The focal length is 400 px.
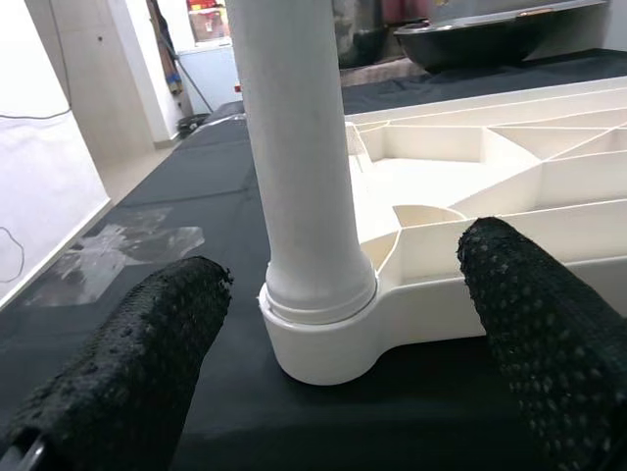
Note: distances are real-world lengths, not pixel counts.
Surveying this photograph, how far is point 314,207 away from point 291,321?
0.049 metres

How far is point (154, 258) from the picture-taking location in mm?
302

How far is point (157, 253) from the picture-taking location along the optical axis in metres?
0.308

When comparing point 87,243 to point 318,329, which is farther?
point 87,243

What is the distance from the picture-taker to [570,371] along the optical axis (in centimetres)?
6.1

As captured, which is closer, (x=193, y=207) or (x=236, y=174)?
(x=193, y=207)

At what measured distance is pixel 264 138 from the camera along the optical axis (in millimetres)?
136

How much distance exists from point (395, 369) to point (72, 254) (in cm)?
28.7

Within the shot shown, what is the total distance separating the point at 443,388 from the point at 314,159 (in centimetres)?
10.7

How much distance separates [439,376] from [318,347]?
0.054 m

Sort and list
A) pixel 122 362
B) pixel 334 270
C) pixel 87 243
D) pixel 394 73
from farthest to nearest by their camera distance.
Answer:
1. pixel 394 73
2. pixel 87 243
3. pixel 334 270
4. pixel 122 362

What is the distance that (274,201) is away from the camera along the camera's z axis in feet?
0.478

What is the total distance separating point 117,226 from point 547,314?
0.380m

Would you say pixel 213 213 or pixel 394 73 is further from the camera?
pixel 394 73

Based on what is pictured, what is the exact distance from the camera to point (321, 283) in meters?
0.153

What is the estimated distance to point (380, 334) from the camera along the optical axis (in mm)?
172

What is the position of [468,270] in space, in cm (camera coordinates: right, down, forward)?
(3.6, 0.9, 9.5)

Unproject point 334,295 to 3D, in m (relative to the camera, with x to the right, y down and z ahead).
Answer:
(0.007, 0.025, 0.155)

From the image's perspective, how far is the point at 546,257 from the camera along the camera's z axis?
7.7cm

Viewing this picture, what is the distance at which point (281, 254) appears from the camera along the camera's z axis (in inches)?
6.12

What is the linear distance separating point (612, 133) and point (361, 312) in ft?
0.694

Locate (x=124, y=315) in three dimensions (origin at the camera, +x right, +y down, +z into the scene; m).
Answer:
(-0.033, 0.014, 0.069)

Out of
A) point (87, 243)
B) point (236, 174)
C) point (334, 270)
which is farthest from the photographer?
point (236, 174)
